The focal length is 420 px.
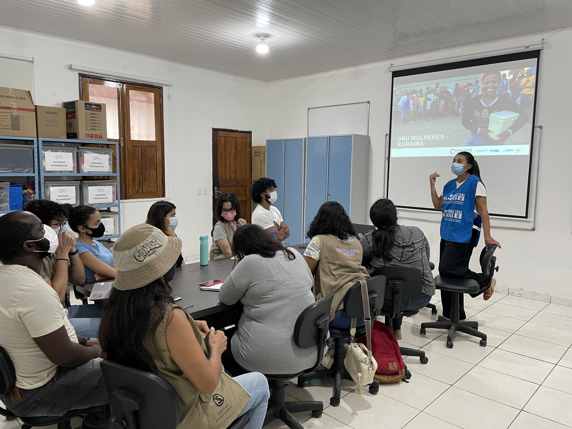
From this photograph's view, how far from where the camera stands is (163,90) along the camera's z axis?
5.94 metres

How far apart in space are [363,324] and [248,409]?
3.64 ft

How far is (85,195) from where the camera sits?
15.4 feet

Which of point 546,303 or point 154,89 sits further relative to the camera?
point 154,89

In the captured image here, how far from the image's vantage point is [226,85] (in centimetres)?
671

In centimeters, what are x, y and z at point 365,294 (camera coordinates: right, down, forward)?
(47, 47, 245)

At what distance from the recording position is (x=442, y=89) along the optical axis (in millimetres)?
5254

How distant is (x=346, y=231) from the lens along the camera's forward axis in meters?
2.62

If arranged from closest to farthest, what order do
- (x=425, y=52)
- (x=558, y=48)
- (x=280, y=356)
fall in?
1. (x=280, y=356)
2. (x=558, y=48)
3. (x=425, y=52)

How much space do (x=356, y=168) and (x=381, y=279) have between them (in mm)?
3365

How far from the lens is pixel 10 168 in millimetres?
4188

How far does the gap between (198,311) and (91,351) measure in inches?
20.3

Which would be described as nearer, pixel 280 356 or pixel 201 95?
pixel 280 356

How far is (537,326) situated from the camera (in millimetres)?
3896

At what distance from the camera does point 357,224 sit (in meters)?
4.03

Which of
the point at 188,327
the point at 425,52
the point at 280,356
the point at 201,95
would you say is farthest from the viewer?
the point at 201,95

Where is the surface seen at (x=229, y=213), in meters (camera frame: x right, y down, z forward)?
(-0.48, -0.01, 3.53)

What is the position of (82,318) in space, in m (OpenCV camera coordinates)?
(-1.16, 0.59, 2.38)

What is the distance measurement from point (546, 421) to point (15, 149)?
4930 millimetres

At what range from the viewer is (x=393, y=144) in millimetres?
5750

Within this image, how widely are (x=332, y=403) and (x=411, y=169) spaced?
3762mm

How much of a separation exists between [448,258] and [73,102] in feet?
13.9

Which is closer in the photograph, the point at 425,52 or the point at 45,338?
the point at 45,338
